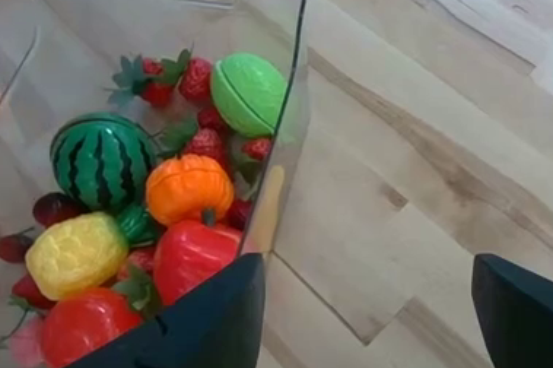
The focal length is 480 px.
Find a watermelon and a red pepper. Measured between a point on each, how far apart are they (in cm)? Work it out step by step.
Watermelon: pixel (102, 152), depth ≈ 28.3 cm
Red pepper: pixel (197, 246), depth ≈ 25.9 cm
Gap across the image ≈ 8.3 cm
Depth gap = 28.3 - 25.9 = 2.4 cm
Straight-line distance = √(gap across the image² + depth gap²) = √(8.3² + 2.4²) = 8.6 cm
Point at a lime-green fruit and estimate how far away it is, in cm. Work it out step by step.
Pixel: (248, 83)
Edge pixels: (210, 86), (282, 102)
Size in pixels = √((282 - 210)² + (102 - 86)²) = 74 px
Actual size ≈ 5.0 cm
Depth = focal length × actual size / size in pixels = 480 × 5.0 / 74 = 32.4 cm
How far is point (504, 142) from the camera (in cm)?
33.0
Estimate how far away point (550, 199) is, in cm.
31.1
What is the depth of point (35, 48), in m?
0.396
